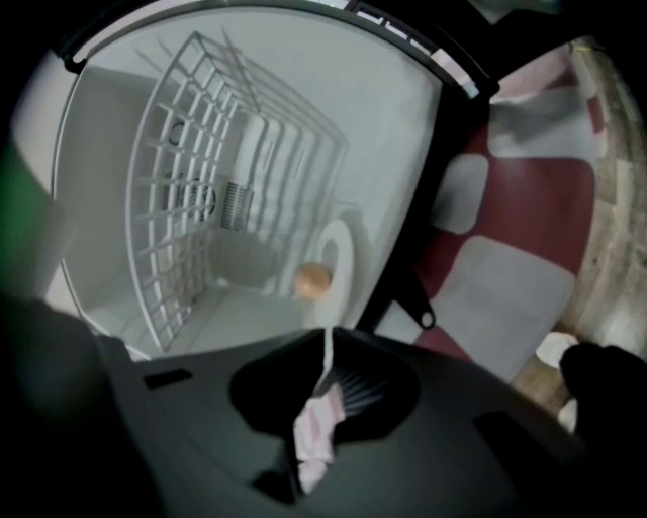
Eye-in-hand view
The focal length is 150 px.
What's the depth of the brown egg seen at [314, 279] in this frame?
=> 15.5 cm
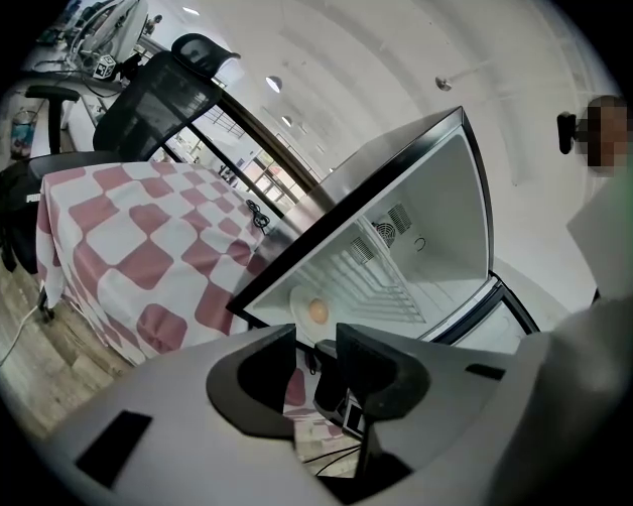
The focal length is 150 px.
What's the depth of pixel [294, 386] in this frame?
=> 22.6 cm
